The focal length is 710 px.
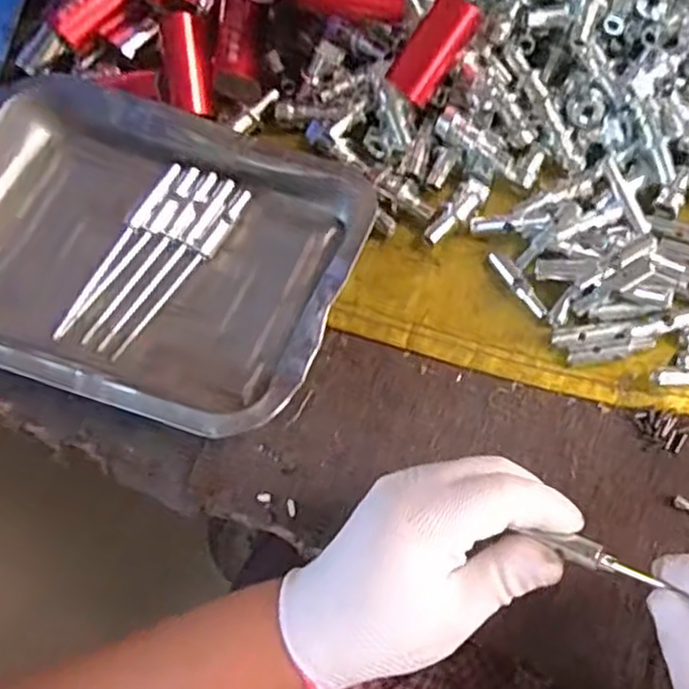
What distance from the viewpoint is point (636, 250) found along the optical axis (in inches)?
15.46

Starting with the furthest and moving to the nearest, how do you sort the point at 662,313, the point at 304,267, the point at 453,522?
the point at 304,267
the point at 662,313
the point at 453,522

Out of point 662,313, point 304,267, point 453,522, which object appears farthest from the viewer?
point 304,267

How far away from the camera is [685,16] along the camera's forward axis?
0.410 metres

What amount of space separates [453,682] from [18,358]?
34.8cm

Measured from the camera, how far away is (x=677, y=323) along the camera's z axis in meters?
0.397

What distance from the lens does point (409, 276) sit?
450 mm

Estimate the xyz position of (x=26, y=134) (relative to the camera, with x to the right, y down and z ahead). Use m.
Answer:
(-0.202, -0.136, 0.528)

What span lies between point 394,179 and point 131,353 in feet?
0.641

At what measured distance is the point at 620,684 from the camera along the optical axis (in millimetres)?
340

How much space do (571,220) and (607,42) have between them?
0.381 ft

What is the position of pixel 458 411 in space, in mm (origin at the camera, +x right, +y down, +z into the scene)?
(71, 41, 413)

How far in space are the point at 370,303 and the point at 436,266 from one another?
0.048m

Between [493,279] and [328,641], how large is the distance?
23.9 cm

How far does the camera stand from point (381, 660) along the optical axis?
289 millimetres

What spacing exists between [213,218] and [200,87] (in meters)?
0.097

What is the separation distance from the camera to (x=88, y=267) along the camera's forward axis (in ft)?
1.607

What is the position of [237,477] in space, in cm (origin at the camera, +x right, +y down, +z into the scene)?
(-5.8, 7.9, 42.7)

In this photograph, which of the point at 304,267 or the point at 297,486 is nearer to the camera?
the point at 297,486

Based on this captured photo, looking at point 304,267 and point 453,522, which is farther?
point 304,267

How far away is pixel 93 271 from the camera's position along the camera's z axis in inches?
19.26

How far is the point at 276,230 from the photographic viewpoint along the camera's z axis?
1.554ft
